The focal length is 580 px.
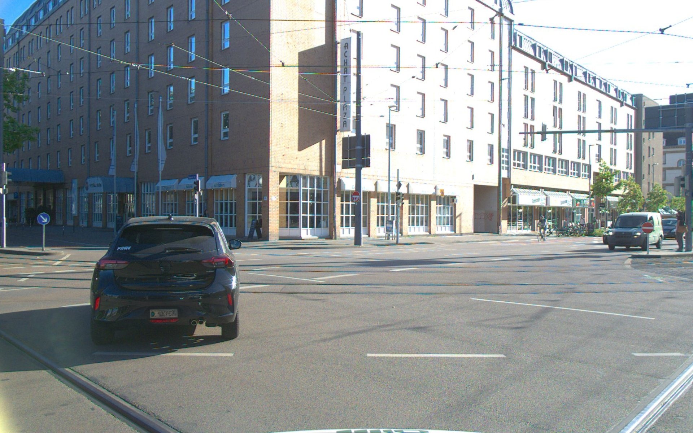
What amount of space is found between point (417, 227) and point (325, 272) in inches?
1190

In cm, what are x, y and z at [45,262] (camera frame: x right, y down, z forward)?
(-1027, 158, 1952)

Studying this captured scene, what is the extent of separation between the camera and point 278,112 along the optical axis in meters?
34.2

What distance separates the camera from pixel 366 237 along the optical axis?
132 feet

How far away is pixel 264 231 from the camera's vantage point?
34.1 metres

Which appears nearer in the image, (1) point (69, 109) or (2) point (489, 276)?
(2) point (489, 276)

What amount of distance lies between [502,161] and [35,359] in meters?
52.7

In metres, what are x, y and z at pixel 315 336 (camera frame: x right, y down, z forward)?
(-0.46, 1.49, 7.38)

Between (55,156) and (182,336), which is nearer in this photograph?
(182,336)

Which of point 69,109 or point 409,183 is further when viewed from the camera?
point 69,109

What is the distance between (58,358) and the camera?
605cm

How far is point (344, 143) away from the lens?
1371 inches

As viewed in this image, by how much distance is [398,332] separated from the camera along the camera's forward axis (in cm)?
762

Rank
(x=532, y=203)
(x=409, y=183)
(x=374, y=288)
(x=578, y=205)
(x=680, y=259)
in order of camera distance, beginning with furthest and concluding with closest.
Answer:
(x=578, y=205) → (x=532, y=203) → (x=409, y=183) → (x=680, y=259) → (x=374, y=288)

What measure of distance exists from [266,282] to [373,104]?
1145 inches

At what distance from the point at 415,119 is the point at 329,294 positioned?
1367 inches

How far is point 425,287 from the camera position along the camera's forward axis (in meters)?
12.3

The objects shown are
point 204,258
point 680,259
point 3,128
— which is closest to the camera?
point 204,258

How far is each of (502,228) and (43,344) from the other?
5158 cm

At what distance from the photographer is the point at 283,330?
7840 mm

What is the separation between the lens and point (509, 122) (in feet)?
188

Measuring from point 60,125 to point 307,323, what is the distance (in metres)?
64.0

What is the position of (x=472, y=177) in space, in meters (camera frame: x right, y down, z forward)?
(10.59, -2.97, 51.40)
